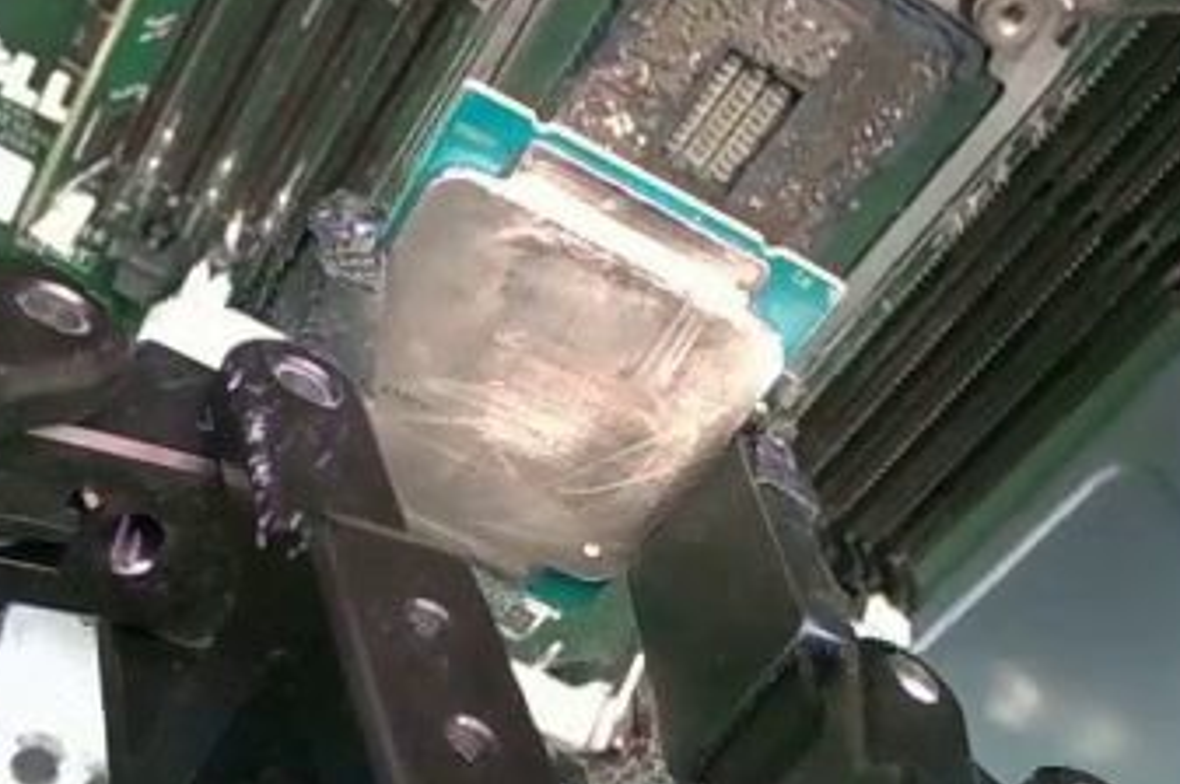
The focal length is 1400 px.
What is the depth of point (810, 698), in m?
0.119
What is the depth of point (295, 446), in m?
0.105
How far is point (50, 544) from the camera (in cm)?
10.5
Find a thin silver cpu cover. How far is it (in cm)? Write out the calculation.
Location: (575, 348)
Endpoints: (384, 294), (708, 452)
Apparent size = √((708 - 384)² + (452 - 294)²) = 360 px
Real size ≈ 3.9 cm
Depth = focal length × real size / apparent size = 1400 × 3.9 / 360 = 15.2 cm
